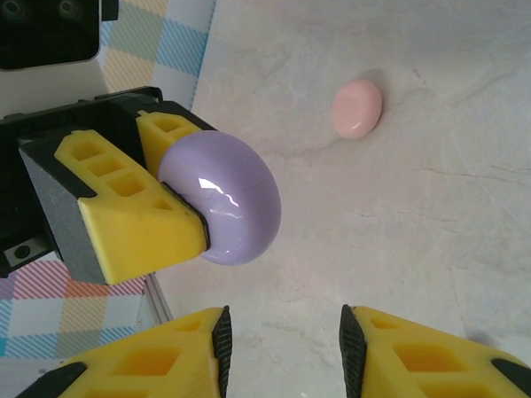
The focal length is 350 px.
Query: Pushing the pale pink oval case seen at (357, 104) leftward: does that bring it nearer the image centre?
Result: Yes.
Query: Hit the pale pink oval case seen at (357, 104) sideways toward the nearest side edge of the frame. Which way is that, left or right?
Result: Right.
